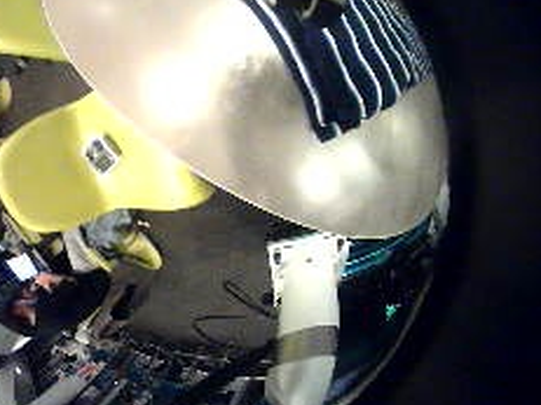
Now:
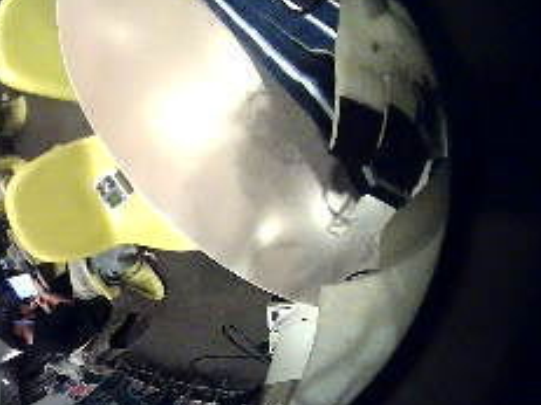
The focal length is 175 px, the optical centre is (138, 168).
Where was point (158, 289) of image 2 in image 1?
[154, 258]
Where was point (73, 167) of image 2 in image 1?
[60, 133]
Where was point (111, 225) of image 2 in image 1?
[102, 191]
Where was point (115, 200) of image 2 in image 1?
[105, 163]
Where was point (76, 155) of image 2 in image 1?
[62, 120]
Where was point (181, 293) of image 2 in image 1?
[178, 259]
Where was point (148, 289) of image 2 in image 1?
[145, 258]
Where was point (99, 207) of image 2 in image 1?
[89, 173]
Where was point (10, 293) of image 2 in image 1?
[12, 279]
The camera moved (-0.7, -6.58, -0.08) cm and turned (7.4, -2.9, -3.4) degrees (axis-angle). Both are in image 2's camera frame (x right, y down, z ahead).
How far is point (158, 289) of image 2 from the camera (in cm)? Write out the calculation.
In image 1: (154, 258)
Lens distortion: too large to triangulate
Depth ~ 124.3 cm
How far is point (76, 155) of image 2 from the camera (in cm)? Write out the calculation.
In image 1: (62, 120)
Lens distortion: too large to triangulate
Depth ~ 68.8 cm
